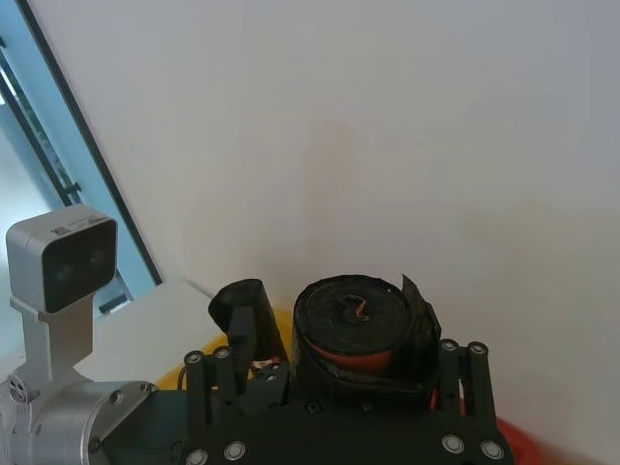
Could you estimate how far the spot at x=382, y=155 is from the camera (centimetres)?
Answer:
29.9
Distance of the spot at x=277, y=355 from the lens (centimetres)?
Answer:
43.9
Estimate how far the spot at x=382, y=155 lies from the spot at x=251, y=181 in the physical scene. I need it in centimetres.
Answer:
20.5
